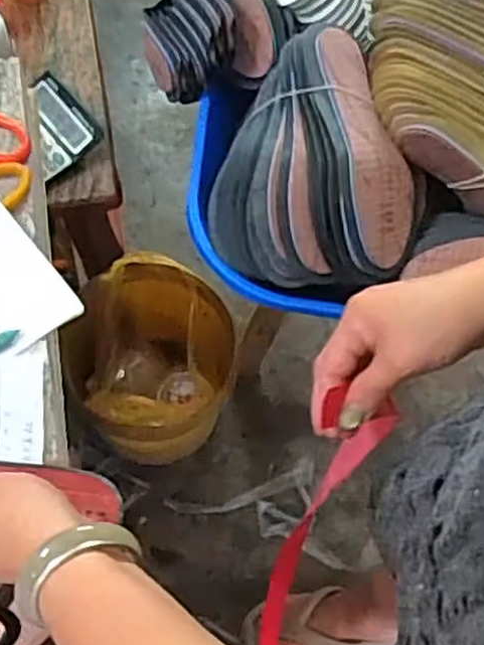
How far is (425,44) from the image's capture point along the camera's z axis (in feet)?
2.429

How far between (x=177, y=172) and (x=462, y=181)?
2.975 ft

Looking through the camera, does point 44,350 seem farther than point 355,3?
No

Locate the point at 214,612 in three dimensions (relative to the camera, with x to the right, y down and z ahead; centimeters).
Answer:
(-4.5, 48.7, 123.4)

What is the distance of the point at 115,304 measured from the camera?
1214 millimetres

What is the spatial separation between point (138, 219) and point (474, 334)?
1.160 meters

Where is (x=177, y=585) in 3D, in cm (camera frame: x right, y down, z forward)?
(-10.7, 43.9, 122.8)

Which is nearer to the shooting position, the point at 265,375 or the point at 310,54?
the point at 310,54

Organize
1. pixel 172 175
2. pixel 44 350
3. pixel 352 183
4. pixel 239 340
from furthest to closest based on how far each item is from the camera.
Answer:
pixel 172 175, pixel 239 340, pixel 352 183, pixel 44 350

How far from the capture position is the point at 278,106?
75.7 centimetres

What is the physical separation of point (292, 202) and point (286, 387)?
2.322ft

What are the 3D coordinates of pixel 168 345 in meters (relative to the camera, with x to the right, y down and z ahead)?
(-0.136, 0.043, 1.380)

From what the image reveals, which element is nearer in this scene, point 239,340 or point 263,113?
point 263,113

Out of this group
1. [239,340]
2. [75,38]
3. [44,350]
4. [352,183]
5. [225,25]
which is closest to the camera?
[44,350]

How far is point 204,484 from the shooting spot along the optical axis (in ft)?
4.314

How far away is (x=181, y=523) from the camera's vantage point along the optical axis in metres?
1.275

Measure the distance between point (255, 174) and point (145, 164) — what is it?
929 millimetres

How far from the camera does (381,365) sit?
0.457m

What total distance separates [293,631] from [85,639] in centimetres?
90.2

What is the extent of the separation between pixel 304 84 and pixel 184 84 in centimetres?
18.3

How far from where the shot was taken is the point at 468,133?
2.333 ft

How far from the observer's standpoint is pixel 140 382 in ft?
4.066

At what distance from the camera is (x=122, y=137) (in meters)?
1.674
